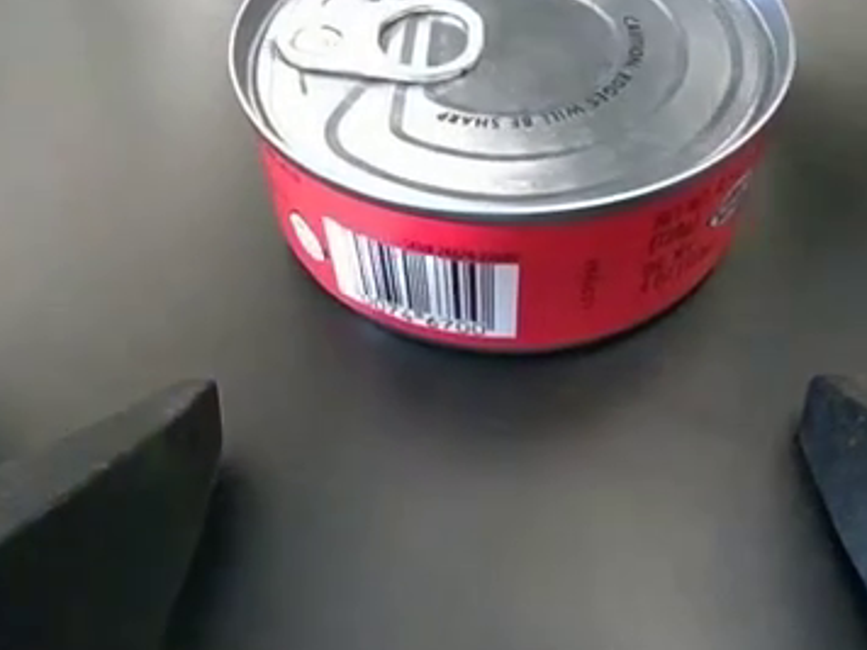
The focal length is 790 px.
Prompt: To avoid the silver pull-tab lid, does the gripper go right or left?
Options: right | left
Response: right

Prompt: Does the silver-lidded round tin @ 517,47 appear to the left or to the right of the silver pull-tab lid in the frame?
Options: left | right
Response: right

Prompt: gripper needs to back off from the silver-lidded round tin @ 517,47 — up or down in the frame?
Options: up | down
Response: down

